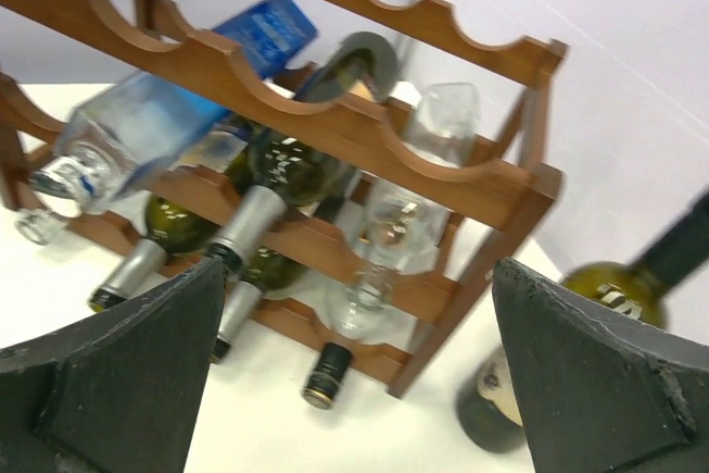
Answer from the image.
Operator: Turning the image 90 degrees clockwise, in which half would the wine bottle at 628,287 land, top or bottom?
Robot: bottom
Operator: For the quickest grab of the wine bottle at 628,287, should the gripper parked at the right or left edge of the picture be used?
Robot: right
